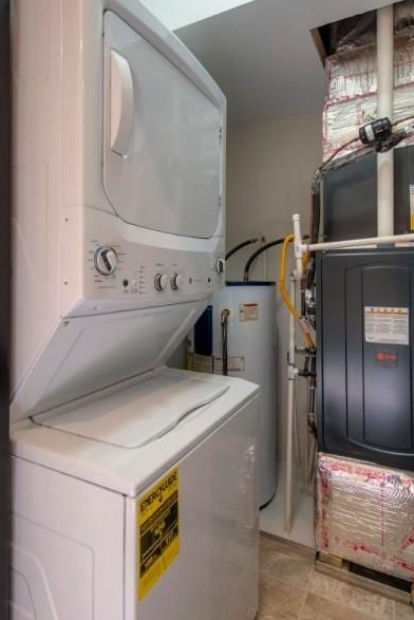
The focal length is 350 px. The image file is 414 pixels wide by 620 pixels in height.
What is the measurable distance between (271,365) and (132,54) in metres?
1.94

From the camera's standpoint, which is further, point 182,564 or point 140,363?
point 140,363

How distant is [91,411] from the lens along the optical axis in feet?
3.89

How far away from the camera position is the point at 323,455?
1.78 m

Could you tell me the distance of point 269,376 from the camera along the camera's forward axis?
241 cm

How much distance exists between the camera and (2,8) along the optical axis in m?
0.92

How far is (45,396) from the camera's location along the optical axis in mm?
1103

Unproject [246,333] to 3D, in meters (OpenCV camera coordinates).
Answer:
(0.26, 0.15, 2.29)

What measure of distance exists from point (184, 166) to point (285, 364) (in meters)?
1.84

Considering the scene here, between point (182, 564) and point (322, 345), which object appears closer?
point (182, 564)

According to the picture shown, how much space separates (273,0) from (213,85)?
42 cm

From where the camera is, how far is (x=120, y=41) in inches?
38.4

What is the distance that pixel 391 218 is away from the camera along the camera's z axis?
1.72 meters

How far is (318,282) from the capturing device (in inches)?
70.0

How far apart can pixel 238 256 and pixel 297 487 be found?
1.81 meters

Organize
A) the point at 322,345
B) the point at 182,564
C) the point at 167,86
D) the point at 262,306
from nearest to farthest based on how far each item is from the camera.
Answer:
the point at 182,564 < the point at 167,86 < the point at 322,345 < the point at 262,306

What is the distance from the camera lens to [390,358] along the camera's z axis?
1.61 m

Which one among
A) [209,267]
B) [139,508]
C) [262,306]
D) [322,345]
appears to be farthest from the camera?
[262,306]

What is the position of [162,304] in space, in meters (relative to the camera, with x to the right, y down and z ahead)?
(-0.16, -0.02, 1.26)

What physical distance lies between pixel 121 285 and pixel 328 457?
142 cm

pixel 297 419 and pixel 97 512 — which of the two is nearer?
pixel 97 512

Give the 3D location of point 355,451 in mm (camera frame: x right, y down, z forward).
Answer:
(727, 694, 1702)

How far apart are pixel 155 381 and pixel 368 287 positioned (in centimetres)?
108
